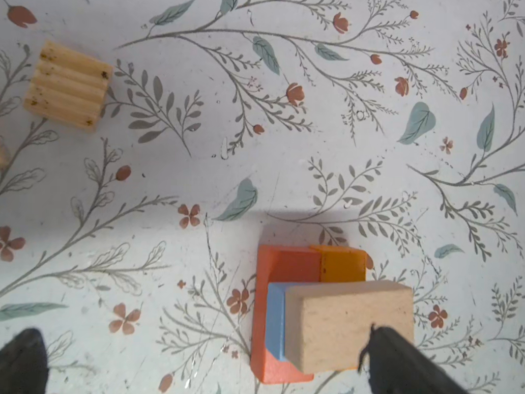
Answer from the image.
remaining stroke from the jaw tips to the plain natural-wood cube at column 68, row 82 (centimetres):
8.7
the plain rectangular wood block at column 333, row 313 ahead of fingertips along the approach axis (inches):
1.5
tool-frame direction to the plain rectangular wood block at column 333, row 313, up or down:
down
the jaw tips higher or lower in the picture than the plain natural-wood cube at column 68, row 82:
lower
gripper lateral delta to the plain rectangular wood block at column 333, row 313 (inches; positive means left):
-2.0
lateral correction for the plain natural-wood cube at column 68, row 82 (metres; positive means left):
0.060
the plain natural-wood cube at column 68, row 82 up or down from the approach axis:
up
